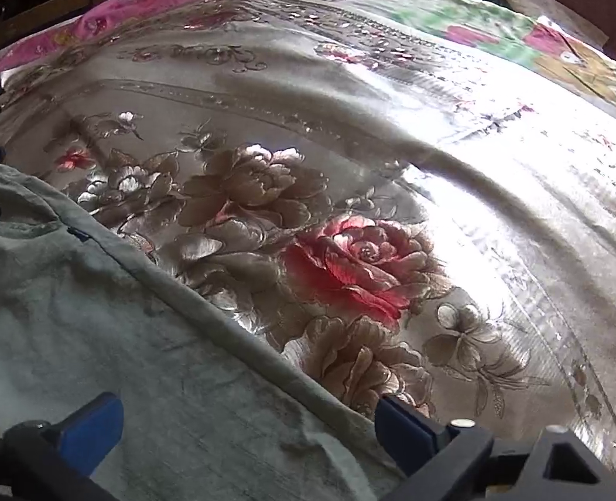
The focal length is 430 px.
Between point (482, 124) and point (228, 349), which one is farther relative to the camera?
point (482, 124)

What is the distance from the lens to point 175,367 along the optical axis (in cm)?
23.2

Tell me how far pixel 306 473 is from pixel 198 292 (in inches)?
5.24

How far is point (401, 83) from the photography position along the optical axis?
47.6cm

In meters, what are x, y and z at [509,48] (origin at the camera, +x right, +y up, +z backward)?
(0.351, 0.347, -0.634)

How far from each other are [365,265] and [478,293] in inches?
3.06

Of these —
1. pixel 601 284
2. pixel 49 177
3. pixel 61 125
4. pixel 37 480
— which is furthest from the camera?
pixel 61 125

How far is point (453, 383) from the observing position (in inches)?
9.07

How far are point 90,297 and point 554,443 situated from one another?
0.873 ft

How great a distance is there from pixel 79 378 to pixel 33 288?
7.7cm

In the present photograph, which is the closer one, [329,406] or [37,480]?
[37,480]

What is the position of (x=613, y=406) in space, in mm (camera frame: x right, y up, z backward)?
(203, -92, -220)

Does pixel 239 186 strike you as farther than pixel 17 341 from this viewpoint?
Yes

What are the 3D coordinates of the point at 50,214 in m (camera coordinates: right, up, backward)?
(-0.197, 0.032, -0.295)

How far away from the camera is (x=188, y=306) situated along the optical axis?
0.259m

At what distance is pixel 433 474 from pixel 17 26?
4.860ft

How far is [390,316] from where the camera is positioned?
0.259m

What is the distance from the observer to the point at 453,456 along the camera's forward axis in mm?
76

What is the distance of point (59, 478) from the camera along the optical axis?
0.058m

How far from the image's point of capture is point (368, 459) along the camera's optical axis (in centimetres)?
20.0

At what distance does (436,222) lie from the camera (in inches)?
12.30

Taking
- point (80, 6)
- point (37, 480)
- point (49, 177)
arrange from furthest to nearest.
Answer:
point (80, 6), point (49, 177), point (37, 480)

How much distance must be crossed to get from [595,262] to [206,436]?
0.315 meters
